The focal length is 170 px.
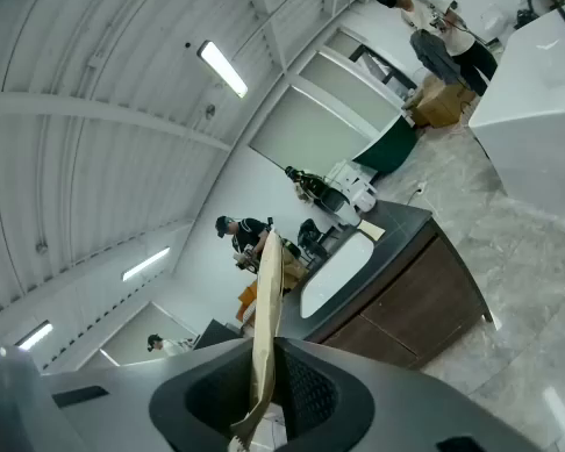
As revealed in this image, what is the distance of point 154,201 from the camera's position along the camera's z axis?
248.8cm

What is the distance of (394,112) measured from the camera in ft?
10.054

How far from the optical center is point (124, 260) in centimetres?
226.8

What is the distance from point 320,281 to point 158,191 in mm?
2826

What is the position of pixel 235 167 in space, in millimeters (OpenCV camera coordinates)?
(-1006, -1276, 3708)

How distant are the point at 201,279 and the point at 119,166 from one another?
3.533m

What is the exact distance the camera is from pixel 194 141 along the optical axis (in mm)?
2522

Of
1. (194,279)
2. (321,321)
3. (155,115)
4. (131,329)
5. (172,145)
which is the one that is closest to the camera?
(321,321)

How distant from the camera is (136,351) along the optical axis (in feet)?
8.370

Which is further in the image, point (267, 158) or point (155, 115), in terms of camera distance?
point (267, 158)

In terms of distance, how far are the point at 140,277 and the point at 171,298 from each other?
3.739ft

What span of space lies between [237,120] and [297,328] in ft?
12.273

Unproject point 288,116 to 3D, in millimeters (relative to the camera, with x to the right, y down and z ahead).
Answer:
(146, -2281, 3441)

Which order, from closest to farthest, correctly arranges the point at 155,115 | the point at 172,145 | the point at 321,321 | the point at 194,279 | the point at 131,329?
the point at 321,321 < the point at 155,115 < the point at 172,145 < the point at 131,329 < the point at 194,279

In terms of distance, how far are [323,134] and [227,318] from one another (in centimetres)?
519.1

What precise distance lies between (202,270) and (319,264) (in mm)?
4094

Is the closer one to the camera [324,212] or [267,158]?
[324,212]

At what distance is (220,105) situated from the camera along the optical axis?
2.491m

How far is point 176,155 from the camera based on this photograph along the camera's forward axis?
7.695 feet

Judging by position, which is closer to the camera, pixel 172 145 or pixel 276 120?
pixel 172 145

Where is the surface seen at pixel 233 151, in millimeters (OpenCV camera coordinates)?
(-1046, -1626, 3642)

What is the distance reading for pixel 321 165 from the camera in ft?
11.677

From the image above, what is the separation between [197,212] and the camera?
12.585 feet
